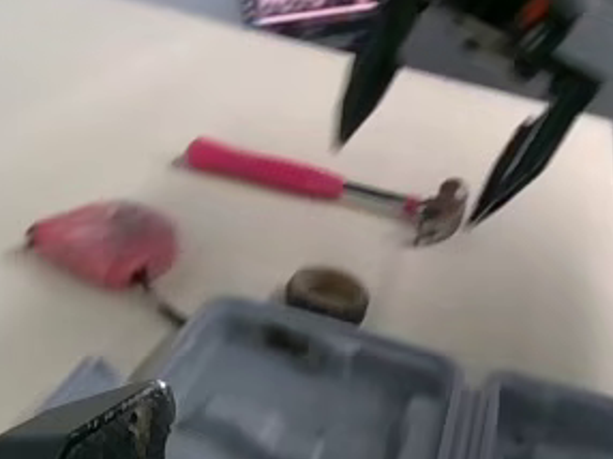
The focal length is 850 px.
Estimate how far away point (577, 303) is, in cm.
44.3
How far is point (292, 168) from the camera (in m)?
0.511
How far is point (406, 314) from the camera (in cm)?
40.4
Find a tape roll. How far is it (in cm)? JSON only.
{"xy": [322, 290], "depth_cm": 40.5}
